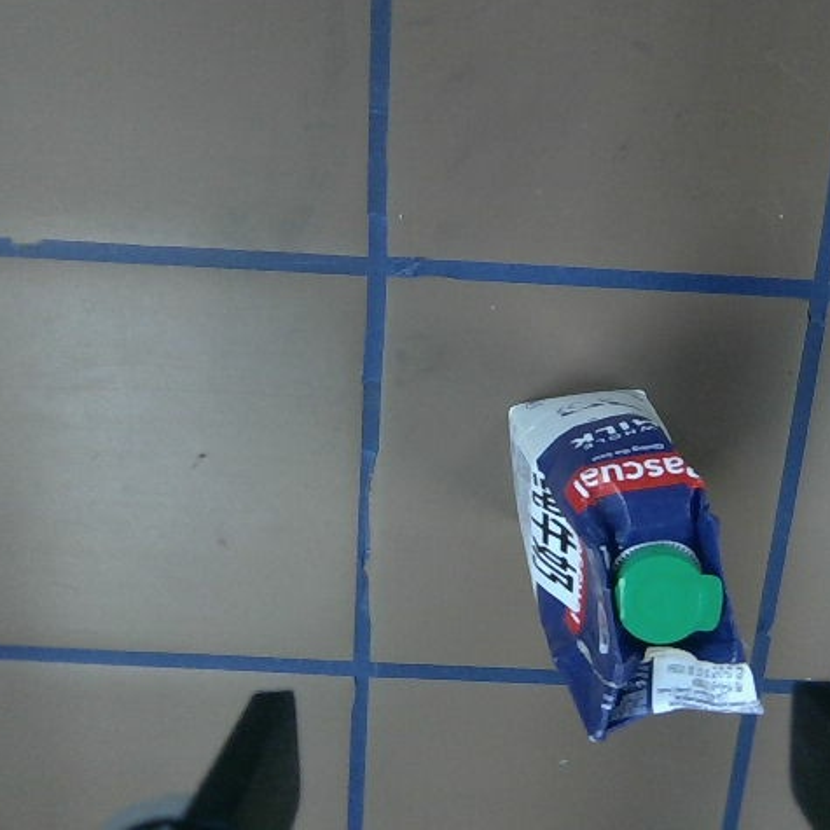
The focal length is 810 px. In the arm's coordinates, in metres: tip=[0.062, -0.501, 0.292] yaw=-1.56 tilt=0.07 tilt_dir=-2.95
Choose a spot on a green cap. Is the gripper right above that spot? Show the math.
Green cap: pixel (668, 601)
Going straight down, the gripper lands at: (494, 419)
Error right in the image ≈ 0.051 m
Error up in the image ≈ -0.026 m
Image right, in the arm's axes = (cos(yaw), sin(yaw)) = (cos(-1.56), sin(-1.56)) = (0.011, -1.000)
Image up, in the arm's axes = (-sin(yaw), cos(yaw)) = (1.000, 0.011)
Move = error right * image right + error up * image up = 0.051 * (0.011, -1.000) + (-0.026) * (1.000, 0.011) = (-0.025, -0.051) m
New position = tip + move = (0.062, -0.501) + (-0.025, -0.051) = (0.037, -0.552) m
Length of the move = sqrt((-0.025)^2 + (-0.051)^2) = 0.057 m
Lined up (within 0.02 m)? 0.057 >= 0.02, so no
